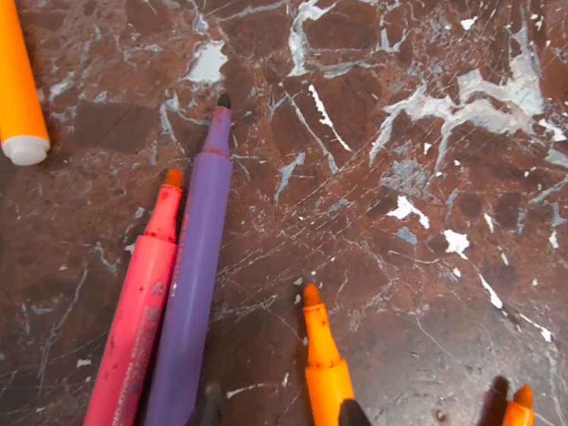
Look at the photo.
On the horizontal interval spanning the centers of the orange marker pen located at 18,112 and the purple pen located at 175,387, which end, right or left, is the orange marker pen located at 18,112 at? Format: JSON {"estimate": "left"}
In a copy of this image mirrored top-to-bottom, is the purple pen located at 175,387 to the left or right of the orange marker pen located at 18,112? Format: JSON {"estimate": "right"}
